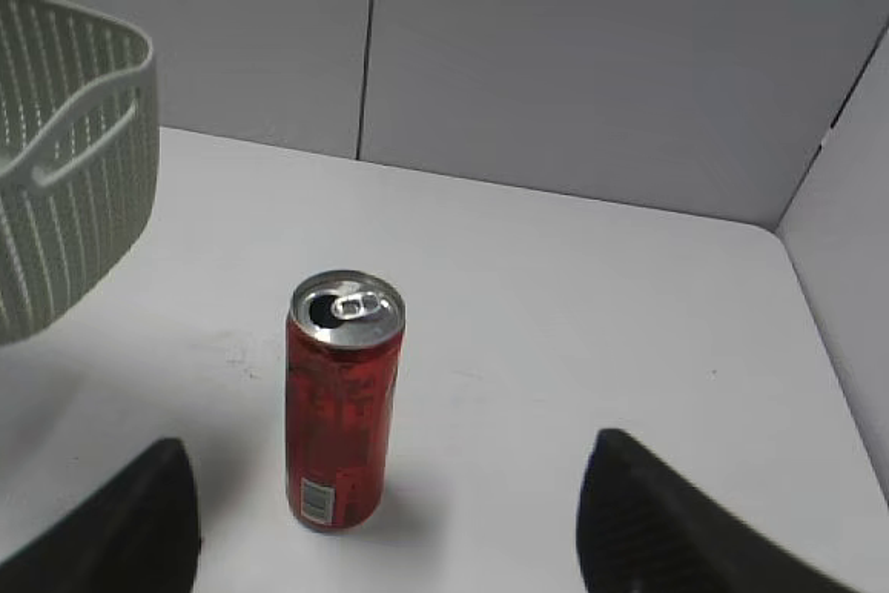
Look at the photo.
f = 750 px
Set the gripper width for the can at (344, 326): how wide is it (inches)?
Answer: I'd put it at 2.0 in.
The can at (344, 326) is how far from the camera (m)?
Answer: 0.336 m.
